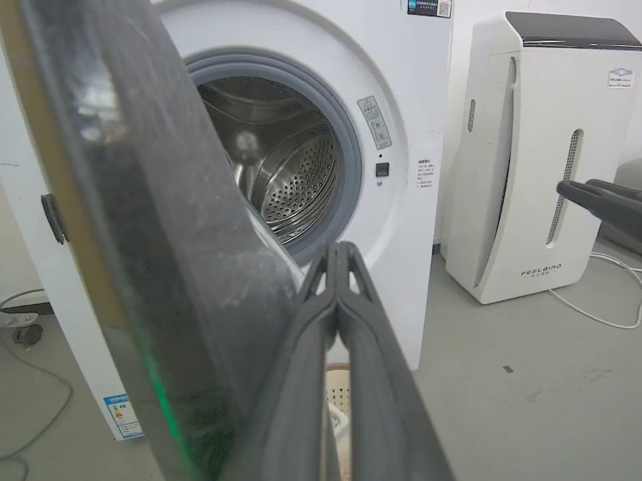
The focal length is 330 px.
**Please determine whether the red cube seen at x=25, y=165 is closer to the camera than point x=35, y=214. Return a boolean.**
No red cube in view, so I can't say.

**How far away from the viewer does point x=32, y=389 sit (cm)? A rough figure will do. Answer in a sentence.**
Measured from the camera, point x=32, y=389 is 78 cm away.

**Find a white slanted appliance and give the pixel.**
x=542, y=168

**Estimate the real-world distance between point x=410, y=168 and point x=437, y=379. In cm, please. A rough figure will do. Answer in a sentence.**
The distance from point x=410, y=168 to point x=437, y=379 is 50 cm.

